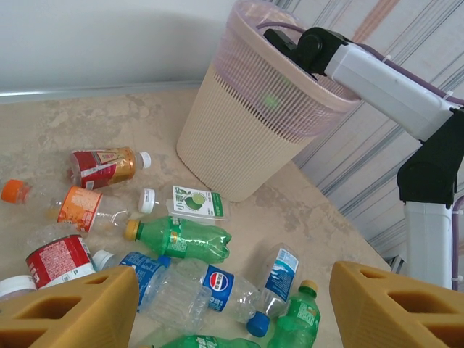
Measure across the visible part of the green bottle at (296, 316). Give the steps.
Real span ≈ 5.0 cm
Edges: (286, 312), (317, 325)
Apparent span = √((317 − 286)² + (325 − 312)²) = 34 px
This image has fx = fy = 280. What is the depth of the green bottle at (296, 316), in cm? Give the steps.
Depth = focal length × real span / apparent span = 280 × 5.0 / 34 = 41.2 cm
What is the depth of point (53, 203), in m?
0.374
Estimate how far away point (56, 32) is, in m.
0.553
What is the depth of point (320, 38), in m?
0.436
